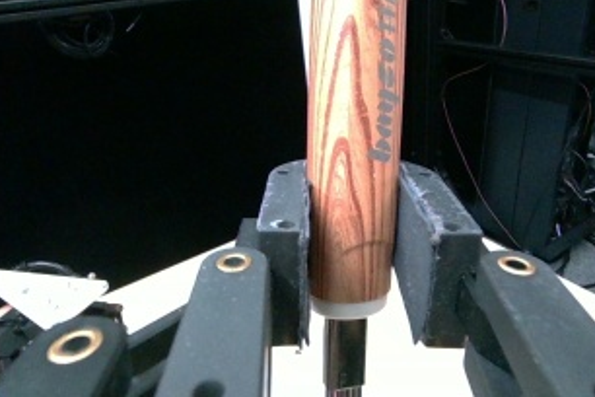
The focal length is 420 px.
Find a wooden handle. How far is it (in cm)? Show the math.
Position in the image: (356, 113)
Endpoints: (309, 122), (402, 125)
Apparent size = √((402 - 309)² + (125 - 122)²) = 93 px
Actual size ≈ 2.0 cm
Depth = focal length · actual size / apparent size = 420 · 2.0 / 93 = 9.0 cm
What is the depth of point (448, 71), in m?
1.440
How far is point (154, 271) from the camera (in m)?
1.238
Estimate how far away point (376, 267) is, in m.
0.096
